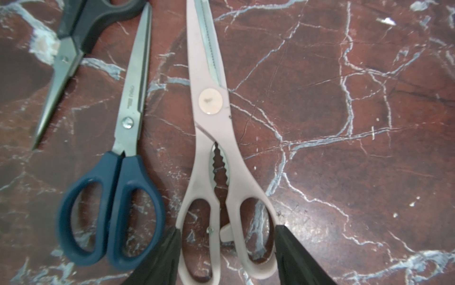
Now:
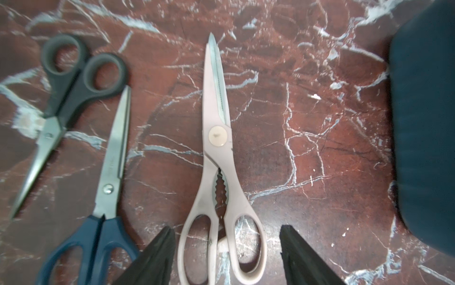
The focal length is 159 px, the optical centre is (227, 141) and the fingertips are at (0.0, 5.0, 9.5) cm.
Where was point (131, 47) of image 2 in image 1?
out of view
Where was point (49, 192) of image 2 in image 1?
[68, 124]
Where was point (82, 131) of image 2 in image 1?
[100, 58]
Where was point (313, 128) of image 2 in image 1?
[381, 64]
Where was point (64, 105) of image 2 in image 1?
[79, 22]
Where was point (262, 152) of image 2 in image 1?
[309, 93]
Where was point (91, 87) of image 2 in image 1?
[107, 1]
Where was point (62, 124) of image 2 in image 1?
[78, 45]
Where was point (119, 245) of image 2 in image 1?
[140, 187]
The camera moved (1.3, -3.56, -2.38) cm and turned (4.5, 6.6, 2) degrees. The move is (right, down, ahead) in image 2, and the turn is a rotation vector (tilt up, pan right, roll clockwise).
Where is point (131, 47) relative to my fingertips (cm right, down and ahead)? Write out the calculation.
Match in image 1: out of view, so can't triangulate
Estimated depth ≈ 14.0 cm
Right of the camera ≈ -8.4 cm
Down from the camera ≈ -7.7 cm
Offset = (right, down, depth) - fingertips = (-8.4, -7.7, 14.0) - (0.0, 5.0, 9.5) = (-8.4, -12.7, 4.5) cm
Would the fingertips close on that exact spot? no
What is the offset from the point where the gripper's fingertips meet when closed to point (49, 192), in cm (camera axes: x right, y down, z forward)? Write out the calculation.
Match in image 1: (68, 124)
Lens distortion: small, but non-square pixels can throw off triangulation
Estimated depth ≈ 12.3 cm
Right of the camera ≈ -13.7 cm
Down from the camera ≈ 3.7 cm
Offset = (right, down, depth) - fingertips = (-13.7, 3.7, 12.3) - (0.0, 5.0, 9.5) = (-13.7, -1.3, 2.8) cm
Would the fingertips close on that exact spot? no
